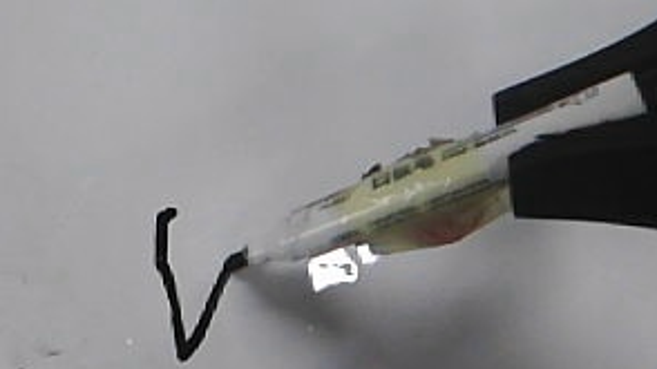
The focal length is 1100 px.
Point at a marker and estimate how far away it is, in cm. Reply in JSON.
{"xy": [443, 191], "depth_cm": 29.3}
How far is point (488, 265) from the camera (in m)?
0.39
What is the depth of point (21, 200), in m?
0.29
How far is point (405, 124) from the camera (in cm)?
38.1
